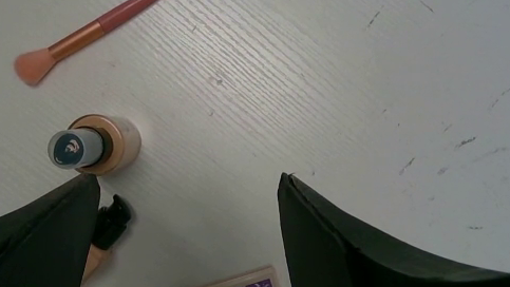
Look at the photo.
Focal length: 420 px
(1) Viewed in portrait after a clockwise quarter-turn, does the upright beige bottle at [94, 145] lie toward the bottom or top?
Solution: top
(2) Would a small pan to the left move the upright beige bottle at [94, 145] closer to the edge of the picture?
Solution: no
